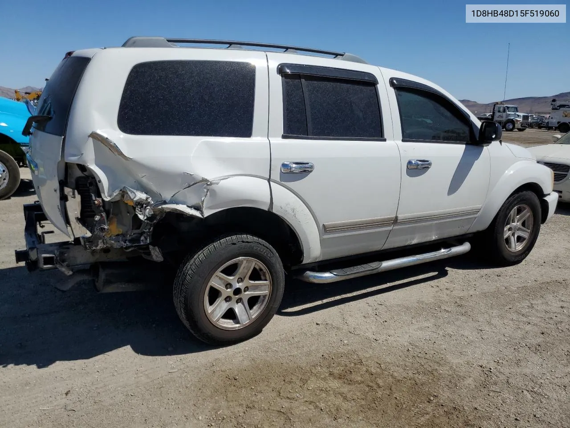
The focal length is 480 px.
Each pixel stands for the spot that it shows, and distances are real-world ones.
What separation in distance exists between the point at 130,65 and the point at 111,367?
2.05m

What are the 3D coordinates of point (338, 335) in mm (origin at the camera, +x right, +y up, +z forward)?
(425, -970, 3857)

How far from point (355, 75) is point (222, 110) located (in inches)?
52.0

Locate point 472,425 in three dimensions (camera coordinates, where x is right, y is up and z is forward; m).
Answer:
(1.11, -1.25, 2.86)

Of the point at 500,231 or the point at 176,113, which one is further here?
the point at 500,231

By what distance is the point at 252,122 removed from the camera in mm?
3521

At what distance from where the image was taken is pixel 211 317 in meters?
3.47

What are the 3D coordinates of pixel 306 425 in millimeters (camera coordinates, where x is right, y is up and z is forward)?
(125, -1222, 2793)

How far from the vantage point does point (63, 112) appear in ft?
10.6

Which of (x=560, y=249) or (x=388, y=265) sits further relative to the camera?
(x=560, y=249)

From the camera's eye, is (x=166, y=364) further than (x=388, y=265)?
No

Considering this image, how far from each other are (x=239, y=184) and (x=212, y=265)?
23.1 inches

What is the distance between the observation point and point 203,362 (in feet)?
11.2

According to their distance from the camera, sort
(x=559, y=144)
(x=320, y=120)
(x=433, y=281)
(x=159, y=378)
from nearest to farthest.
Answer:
(x=159, y=378) < (x=320, y=120) < (x=433, y=281) < (x=559, y=144)

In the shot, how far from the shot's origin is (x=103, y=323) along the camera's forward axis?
12.8ft

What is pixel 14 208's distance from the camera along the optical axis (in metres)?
7.43

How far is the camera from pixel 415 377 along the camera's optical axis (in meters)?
3.31

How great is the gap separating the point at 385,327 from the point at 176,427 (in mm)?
1966

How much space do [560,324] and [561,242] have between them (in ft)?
9.68

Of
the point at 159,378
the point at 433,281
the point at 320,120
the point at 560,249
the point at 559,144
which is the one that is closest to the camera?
the point at 159,378

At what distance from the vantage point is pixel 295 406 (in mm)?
2957

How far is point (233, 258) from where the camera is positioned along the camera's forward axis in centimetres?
345

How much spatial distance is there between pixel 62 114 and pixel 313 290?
2708 millimetres
